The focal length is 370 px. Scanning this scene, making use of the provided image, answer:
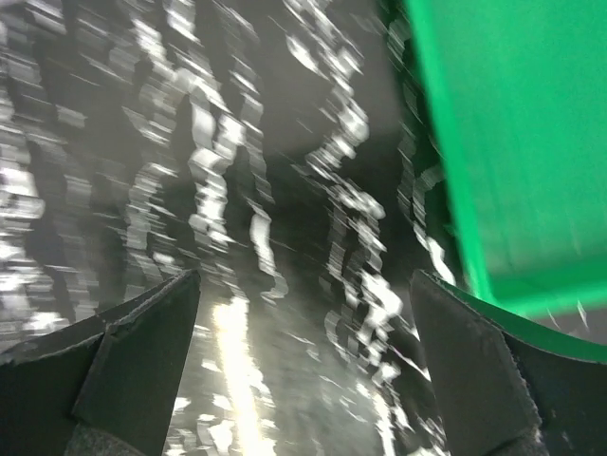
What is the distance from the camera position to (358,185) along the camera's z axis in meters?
0.318

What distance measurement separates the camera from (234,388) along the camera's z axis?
33.0 cm

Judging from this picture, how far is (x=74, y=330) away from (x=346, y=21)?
32.3cm

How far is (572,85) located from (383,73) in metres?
0.149

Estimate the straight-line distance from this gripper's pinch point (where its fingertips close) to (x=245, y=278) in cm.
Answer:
19.0

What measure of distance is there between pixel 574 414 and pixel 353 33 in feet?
1.079

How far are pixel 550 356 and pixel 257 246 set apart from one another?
27.6 centimetres

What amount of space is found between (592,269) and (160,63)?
1.346 feet

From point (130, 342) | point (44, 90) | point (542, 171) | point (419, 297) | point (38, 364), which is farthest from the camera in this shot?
point (44, 90)

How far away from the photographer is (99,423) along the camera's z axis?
0.080m

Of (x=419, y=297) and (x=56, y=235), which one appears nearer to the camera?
(x=419, y=297)

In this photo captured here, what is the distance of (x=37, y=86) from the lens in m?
0.360

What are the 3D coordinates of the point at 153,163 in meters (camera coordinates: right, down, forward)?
(-0.143, -0.063, 0.343)

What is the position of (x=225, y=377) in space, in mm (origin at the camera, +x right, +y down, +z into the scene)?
(-74, 130, 332)

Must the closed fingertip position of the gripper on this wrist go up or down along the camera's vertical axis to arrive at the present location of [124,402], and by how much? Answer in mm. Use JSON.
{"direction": "down", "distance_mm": 22}

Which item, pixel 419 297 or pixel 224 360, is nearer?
pixel 419 297

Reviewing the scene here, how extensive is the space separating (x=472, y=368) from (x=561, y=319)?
0.257 meters

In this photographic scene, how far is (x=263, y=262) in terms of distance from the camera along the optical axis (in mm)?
328

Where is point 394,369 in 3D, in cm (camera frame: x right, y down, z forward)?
(7.3, 11.5, 31.2)

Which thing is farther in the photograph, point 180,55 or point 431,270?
point 180,55

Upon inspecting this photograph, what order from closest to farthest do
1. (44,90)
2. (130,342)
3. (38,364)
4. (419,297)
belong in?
(38,364) → (130,342) → (419,297) → (44,90)

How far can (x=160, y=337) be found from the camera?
11.2 centimetres

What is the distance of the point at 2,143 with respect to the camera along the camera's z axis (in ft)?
1.197

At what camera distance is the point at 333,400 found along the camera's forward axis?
0.319 metres

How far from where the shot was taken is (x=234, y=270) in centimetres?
33.1

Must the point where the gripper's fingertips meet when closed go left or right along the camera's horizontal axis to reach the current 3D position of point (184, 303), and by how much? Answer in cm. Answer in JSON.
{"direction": "left", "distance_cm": 4.2}

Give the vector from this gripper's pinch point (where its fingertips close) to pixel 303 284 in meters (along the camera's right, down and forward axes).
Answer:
(-0.001, 0.026, 0.174)
